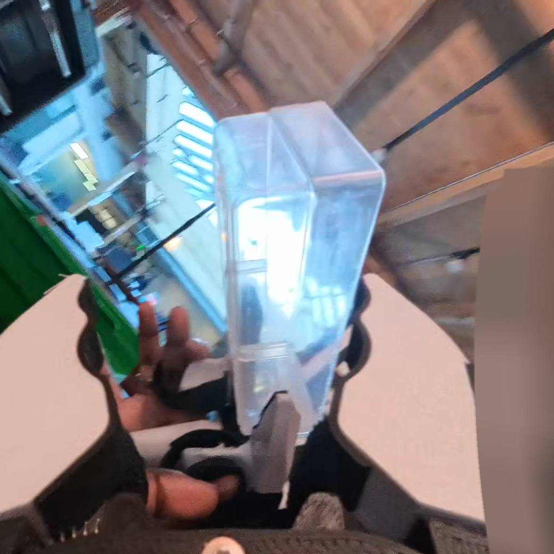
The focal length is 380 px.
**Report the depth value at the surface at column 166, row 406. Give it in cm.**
It's about 23.4 cm away.

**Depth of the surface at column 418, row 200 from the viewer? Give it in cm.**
376.2 cm or so.

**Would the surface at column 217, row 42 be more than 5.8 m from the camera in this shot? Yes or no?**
No.

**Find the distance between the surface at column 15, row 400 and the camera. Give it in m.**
About 0.069 m from the camera.

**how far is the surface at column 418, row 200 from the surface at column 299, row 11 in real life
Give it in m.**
About 1.957 m apart.

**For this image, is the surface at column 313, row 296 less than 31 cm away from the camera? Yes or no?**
Yes.

